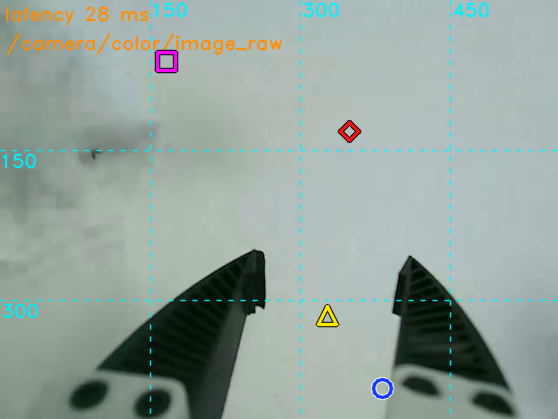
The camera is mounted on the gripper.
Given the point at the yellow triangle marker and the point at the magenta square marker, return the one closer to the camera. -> the point at the magenta square marker
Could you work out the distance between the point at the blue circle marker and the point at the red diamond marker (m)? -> 0.151 m
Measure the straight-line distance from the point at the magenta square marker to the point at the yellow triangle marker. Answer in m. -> 0.151 m
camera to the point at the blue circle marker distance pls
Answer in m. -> 0.233 m
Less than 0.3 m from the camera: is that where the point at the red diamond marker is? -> yes
